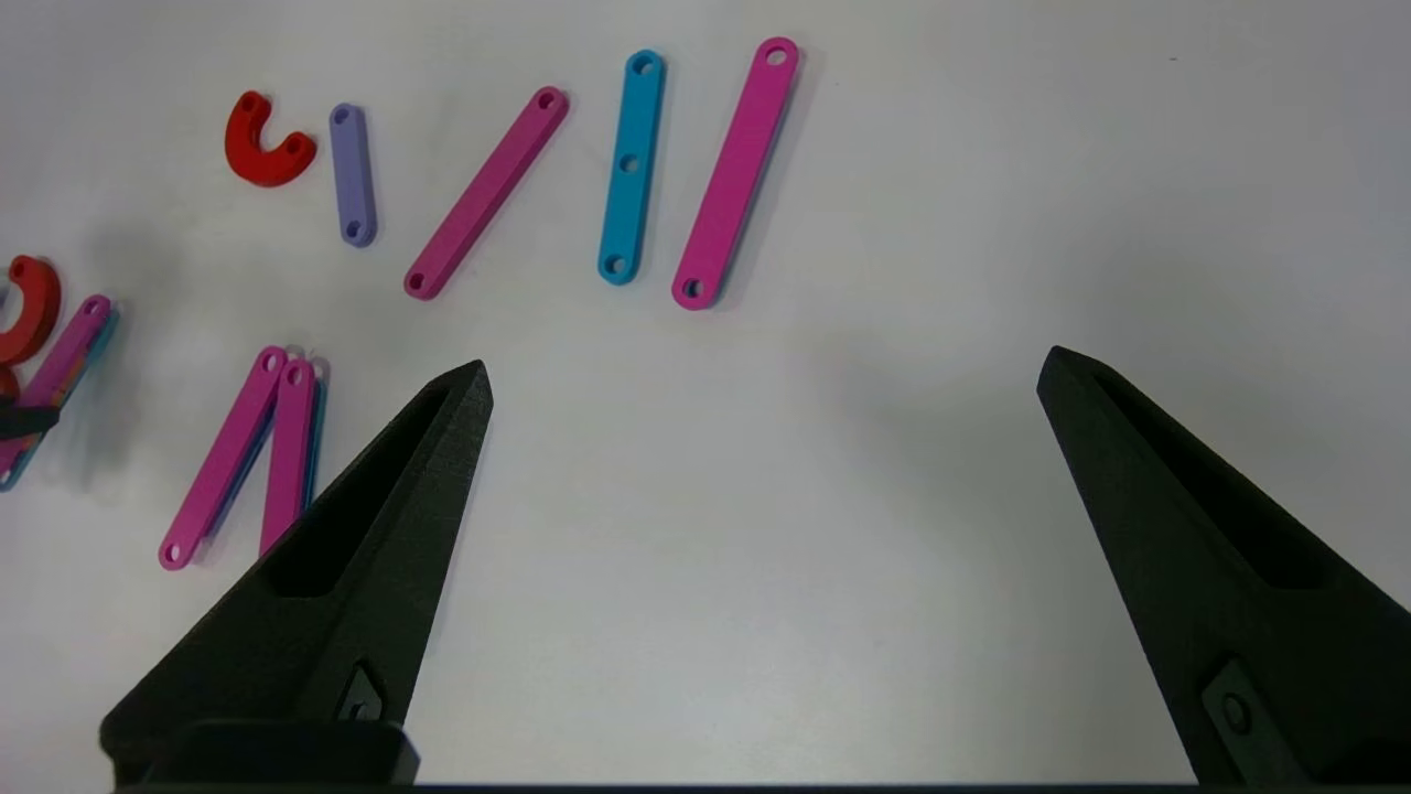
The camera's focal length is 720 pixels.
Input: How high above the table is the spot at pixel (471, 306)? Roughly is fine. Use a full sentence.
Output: The spot at pixel (471, 306) is 0 in above the table.
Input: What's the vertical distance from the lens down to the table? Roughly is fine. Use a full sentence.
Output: The lens's height over the table is 12 in.
